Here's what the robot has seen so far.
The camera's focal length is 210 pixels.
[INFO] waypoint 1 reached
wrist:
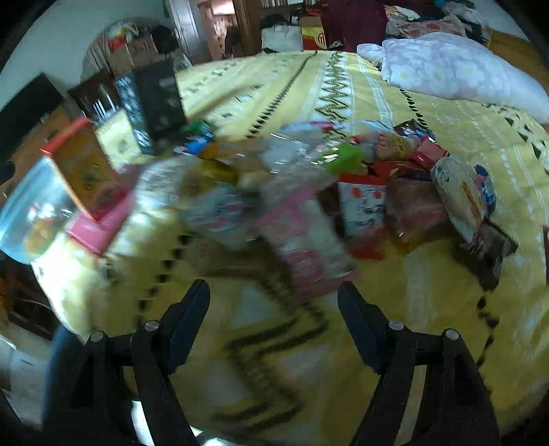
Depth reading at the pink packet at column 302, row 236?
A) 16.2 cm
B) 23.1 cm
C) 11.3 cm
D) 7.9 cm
A
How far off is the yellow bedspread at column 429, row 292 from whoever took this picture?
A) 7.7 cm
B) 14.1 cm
B
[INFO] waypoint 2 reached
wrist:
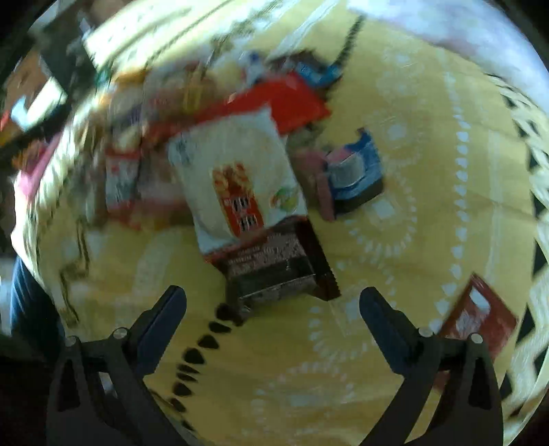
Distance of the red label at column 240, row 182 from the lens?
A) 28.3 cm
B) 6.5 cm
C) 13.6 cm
C
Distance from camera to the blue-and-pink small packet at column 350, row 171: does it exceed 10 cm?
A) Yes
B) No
A
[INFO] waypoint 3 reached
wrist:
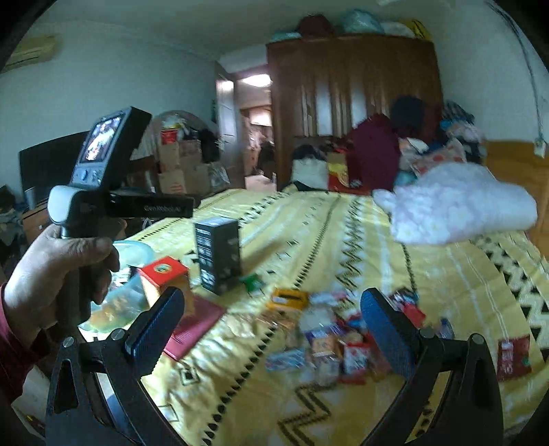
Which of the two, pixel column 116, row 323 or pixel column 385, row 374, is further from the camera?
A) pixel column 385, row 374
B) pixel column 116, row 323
B
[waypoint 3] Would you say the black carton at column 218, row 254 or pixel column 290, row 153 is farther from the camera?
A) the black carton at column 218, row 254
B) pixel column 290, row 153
B
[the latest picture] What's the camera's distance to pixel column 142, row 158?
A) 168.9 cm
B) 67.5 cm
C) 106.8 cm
A
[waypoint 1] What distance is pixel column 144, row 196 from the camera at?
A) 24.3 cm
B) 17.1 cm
A
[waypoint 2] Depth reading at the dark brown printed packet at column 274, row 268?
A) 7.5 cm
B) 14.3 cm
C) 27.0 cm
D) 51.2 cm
B
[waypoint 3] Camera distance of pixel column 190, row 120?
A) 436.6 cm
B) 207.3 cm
B
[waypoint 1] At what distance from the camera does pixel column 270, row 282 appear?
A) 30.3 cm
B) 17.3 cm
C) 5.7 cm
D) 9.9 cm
B
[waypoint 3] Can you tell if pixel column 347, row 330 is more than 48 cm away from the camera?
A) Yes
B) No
B
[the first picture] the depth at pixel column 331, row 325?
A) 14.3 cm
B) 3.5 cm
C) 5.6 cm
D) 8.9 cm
A
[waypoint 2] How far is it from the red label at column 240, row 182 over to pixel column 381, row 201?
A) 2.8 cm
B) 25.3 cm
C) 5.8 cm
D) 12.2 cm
D
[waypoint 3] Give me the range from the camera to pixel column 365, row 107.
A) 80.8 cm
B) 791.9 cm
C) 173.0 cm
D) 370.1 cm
C
